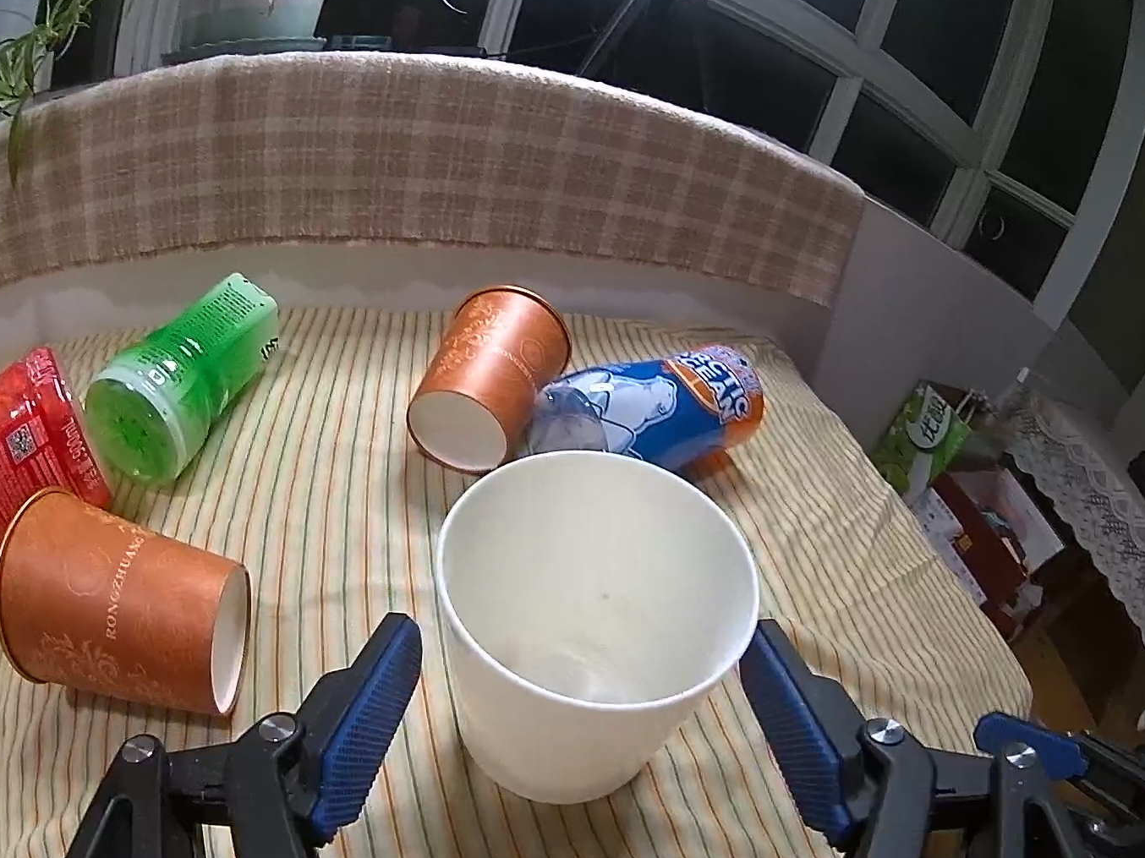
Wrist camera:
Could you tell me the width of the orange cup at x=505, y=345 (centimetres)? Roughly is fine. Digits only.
5
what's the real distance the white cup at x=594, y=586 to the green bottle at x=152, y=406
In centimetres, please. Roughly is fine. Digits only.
20
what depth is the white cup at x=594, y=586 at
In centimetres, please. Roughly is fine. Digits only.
16
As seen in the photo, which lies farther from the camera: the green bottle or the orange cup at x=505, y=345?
orange cup
